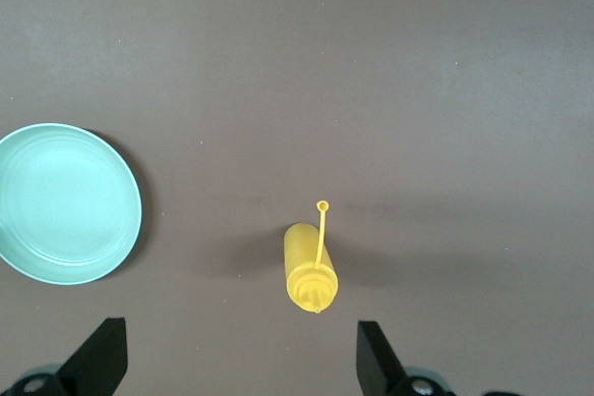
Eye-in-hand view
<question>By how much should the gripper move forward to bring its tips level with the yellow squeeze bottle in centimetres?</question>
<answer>19.1 cm.</answer>
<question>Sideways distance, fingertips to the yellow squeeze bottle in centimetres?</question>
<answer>Right by 5.1 cm.</answer>
